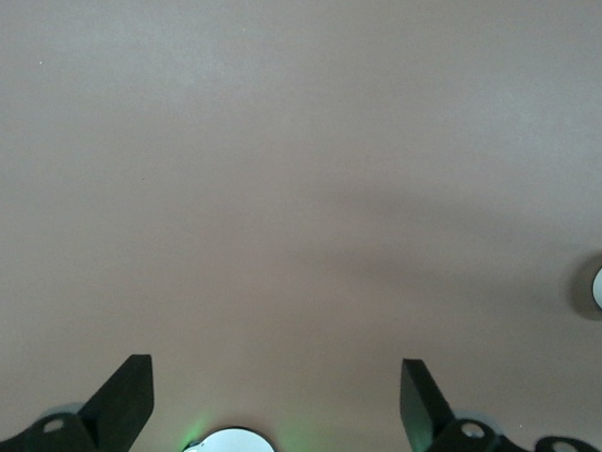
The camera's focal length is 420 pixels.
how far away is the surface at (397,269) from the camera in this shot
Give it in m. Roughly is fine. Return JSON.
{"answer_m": 0.67}
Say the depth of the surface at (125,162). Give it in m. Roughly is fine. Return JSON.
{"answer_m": 0.62}
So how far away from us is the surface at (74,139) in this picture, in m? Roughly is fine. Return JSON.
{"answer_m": 0.61}
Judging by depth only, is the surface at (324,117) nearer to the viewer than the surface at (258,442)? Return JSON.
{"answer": true}
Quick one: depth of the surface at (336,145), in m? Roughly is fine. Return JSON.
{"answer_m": 0.62}
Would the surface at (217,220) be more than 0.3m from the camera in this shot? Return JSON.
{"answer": true}
